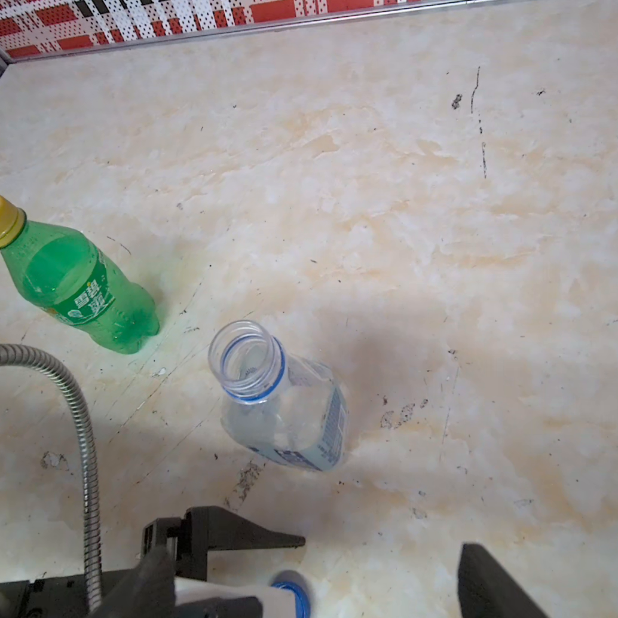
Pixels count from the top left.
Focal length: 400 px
### Would a leftward move of the gripper carry it toward the green bottle? (yes/no)
yes

### Is it true that advancing the gripper 0.51 m would make its fingertips overshoot the green bottle? (yes/no)
yes

